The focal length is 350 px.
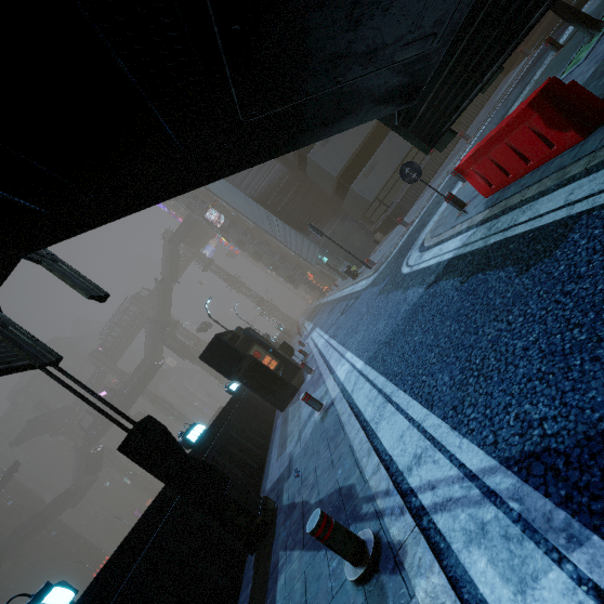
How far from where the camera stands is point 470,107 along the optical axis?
781 inches

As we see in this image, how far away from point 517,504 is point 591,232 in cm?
274

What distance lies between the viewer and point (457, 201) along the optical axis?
331 inches

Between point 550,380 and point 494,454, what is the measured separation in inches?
28.3

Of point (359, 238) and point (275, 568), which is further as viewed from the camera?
point (359, 238)

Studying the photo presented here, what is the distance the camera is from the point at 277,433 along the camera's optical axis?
1168cm

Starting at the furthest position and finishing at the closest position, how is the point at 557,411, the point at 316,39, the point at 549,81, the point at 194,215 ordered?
the point at 194,215
the point at 549,81
the point at 316,39
the point at 557,411

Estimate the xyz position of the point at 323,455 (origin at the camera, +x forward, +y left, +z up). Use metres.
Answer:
(6.23, -0.38, -2.75)

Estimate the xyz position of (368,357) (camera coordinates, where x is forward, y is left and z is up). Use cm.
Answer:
(770, -148, -124)

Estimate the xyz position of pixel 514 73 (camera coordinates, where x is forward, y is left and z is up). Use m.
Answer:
(17.16, -10.55, 11.36)

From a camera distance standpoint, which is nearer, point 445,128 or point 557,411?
point 557,411

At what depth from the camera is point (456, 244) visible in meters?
7.31

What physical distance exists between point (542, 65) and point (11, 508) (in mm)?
86725

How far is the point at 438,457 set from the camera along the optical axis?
3288mm

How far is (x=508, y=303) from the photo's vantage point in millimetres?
3950

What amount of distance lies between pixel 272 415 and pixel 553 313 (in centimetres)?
1304

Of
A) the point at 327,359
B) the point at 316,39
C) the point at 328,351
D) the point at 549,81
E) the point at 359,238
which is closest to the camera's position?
the point at 316,39

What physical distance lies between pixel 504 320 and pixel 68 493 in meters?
74.5

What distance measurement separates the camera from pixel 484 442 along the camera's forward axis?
289cm

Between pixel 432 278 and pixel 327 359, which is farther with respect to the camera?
pixel 327 359

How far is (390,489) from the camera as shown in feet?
11.9

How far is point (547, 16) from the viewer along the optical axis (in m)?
20.6

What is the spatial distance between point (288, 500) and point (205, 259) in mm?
74946
